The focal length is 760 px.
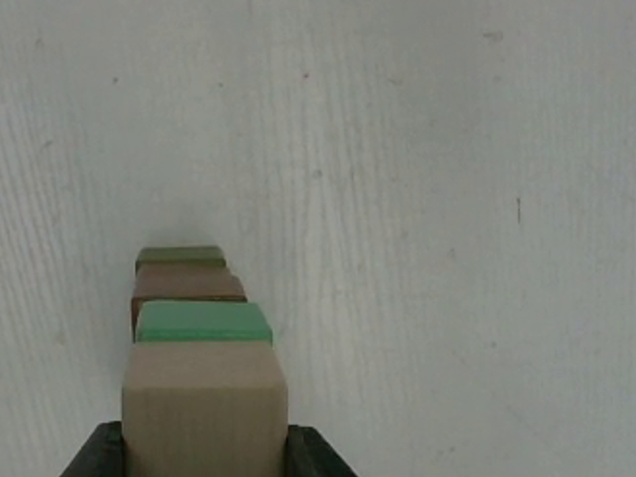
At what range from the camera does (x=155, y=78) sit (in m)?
0.264

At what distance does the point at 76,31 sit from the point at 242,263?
9.8cm

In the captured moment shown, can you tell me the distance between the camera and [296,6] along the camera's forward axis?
27.0 centimetres

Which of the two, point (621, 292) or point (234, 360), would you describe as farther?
point (621, 292)

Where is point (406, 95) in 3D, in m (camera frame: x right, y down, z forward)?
(0.030, -0.049, 0.281)

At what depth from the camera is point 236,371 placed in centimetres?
13.9

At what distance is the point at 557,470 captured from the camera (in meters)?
0.312

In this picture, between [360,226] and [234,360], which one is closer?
[234,360]

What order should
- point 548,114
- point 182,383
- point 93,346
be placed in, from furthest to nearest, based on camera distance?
1. point 548,114
2. point 93,346
3. point 182,383

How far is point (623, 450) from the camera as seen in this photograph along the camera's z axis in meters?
0.316

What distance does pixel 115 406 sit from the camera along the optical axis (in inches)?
10.83

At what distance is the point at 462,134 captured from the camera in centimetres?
28.7

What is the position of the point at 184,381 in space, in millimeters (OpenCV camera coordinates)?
(-24, 25, 131)

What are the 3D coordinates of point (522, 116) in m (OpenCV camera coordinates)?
(0.072, -0.043, 0.290)

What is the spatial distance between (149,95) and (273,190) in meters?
0.054

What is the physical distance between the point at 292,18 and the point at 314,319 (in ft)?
0.349

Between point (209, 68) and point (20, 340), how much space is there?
118mm

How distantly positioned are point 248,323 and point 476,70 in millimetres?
158

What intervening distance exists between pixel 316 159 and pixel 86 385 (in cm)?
11.8

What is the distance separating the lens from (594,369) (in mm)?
309

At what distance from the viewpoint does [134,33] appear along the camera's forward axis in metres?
0.261

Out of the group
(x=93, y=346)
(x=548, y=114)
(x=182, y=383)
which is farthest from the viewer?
(x=548, y=114)

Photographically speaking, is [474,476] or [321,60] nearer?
[321,60]
